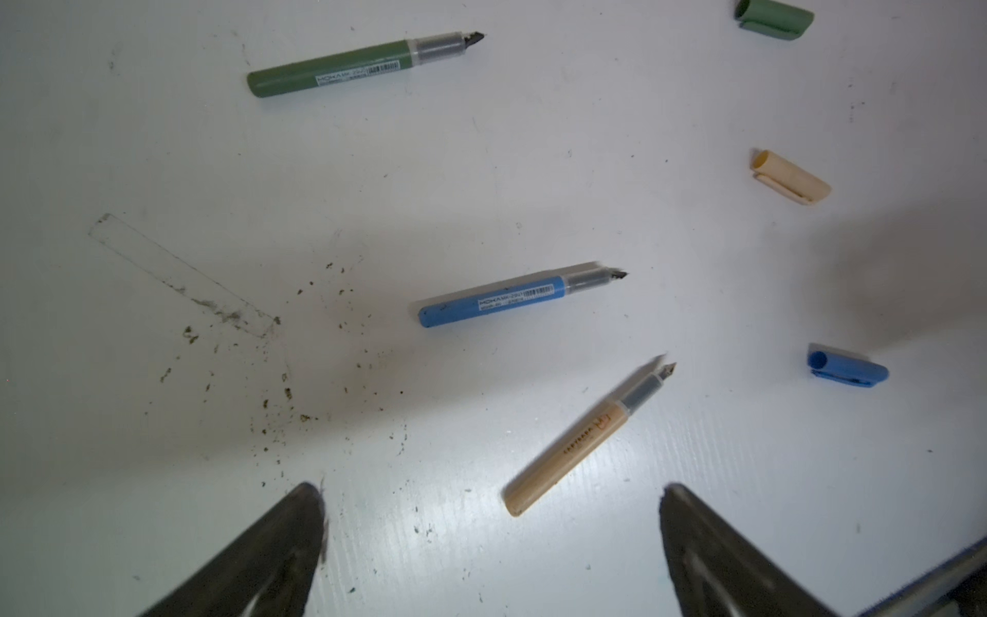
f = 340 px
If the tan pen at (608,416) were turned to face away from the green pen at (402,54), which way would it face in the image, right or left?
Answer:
Right.
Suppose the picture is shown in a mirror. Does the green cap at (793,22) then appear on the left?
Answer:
Yes.
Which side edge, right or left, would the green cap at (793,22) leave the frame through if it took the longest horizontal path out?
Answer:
Left.
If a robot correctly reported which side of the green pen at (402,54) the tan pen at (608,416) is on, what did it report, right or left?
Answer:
Right.
